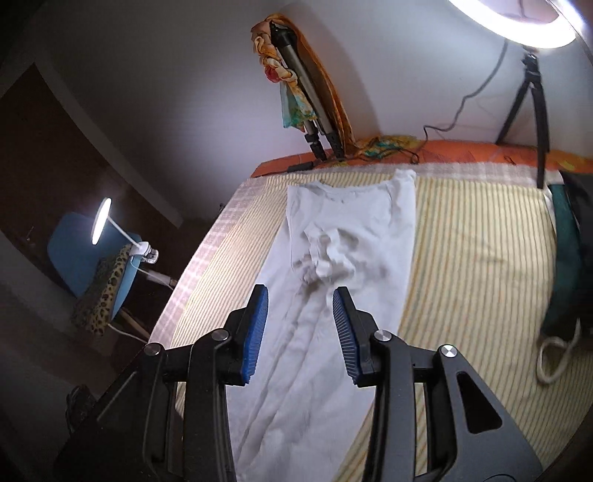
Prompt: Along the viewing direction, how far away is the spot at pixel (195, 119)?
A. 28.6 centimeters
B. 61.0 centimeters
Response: B. 61.0 centimeters

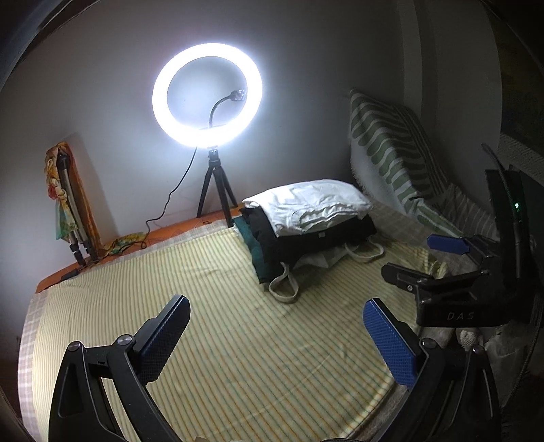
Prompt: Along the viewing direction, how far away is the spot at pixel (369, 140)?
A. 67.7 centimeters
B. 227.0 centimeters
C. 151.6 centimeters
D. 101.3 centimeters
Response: A. 67.7 centimeters

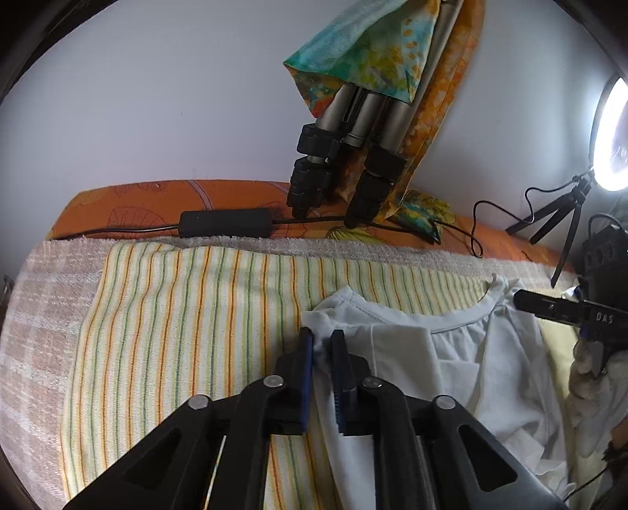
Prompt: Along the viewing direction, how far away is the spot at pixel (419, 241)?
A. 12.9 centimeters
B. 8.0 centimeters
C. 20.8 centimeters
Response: C. 20.8 centimeters

